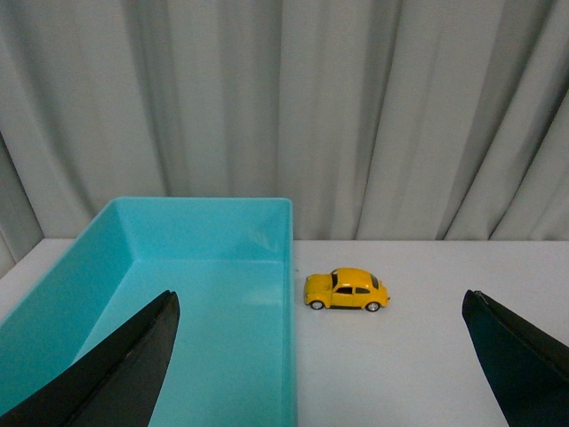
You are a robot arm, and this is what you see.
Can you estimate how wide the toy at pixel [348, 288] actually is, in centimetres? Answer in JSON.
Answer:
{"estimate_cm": 4.8}
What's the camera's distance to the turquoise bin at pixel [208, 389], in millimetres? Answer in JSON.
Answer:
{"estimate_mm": 345}
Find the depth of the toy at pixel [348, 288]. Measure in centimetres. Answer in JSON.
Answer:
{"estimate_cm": 42.8}
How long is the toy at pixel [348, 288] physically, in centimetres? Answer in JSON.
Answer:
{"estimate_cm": 10.1}
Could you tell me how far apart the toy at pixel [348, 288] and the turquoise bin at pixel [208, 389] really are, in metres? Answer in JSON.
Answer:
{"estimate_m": 0.192}
